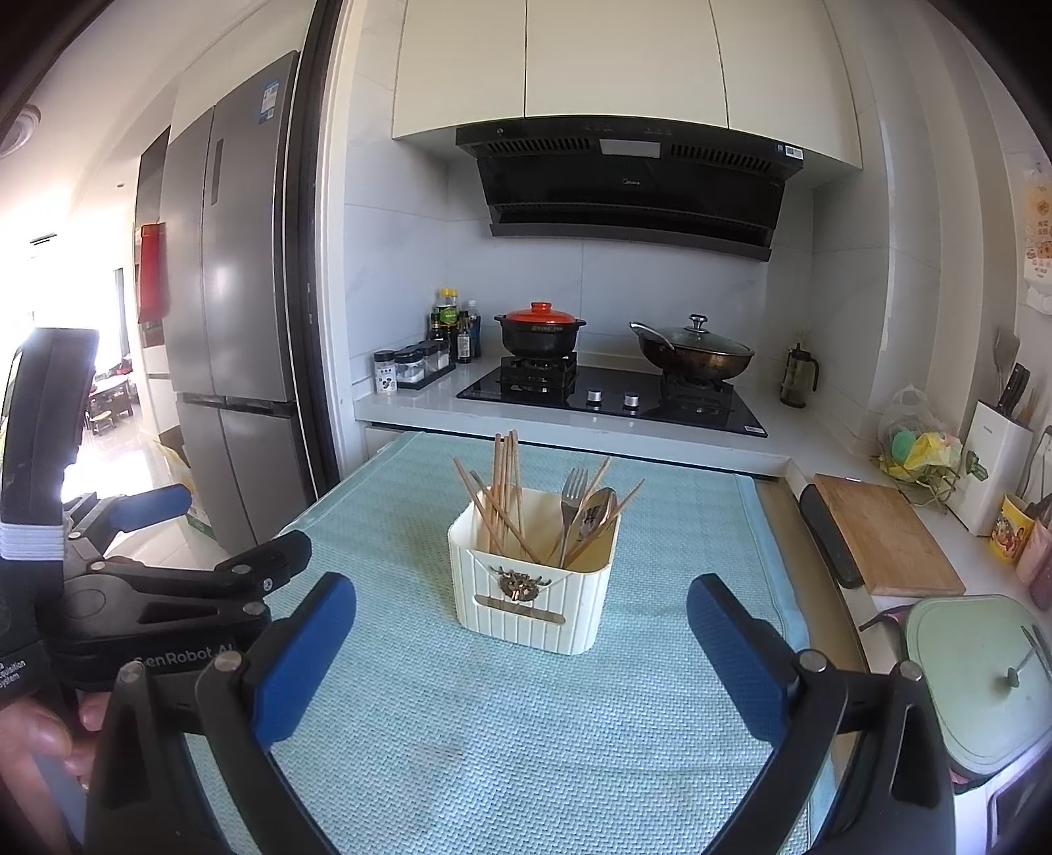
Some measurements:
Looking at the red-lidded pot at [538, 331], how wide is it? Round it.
For the red-lidded pot at [538, 331], the width is 20 cm.
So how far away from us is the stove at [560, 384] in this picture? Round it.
The stove at [560, 384] sits 104 cm from the camera.
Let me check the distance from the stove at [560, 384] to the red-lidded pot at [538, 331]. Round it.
The estimated distance from the red-lidded pot at [538, 331] to the stove at [560, 384] is 15 cm.
